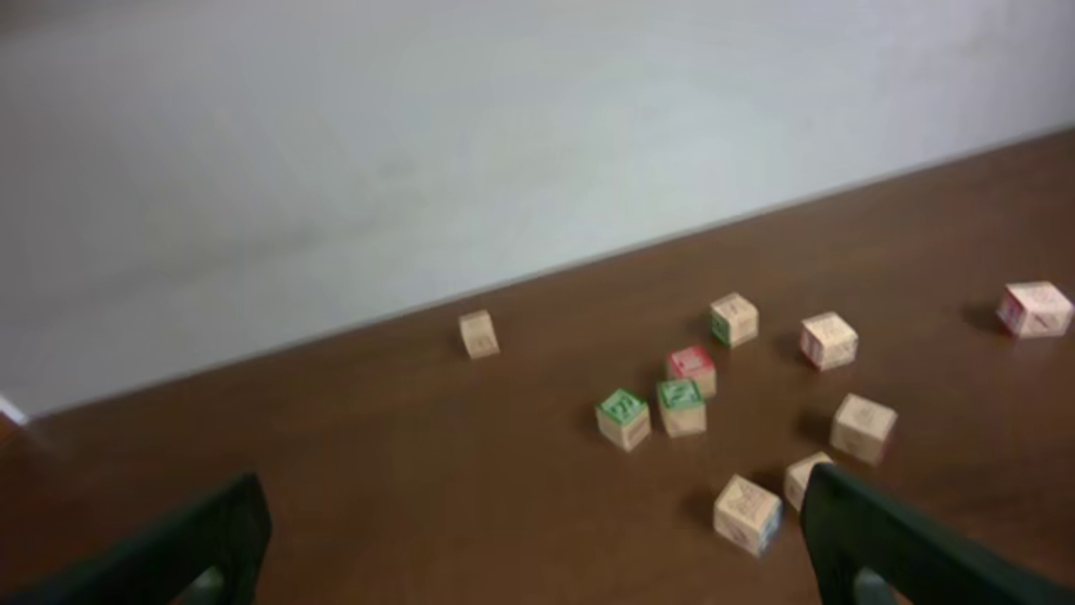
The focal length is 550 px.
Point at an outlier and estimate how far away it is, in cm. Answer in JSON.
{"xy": [1037, 311], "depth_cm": 42.4}
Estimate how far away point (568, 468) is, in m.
0.431
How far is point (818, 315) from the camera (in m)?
0.511
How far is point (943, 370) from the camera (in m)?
0.433
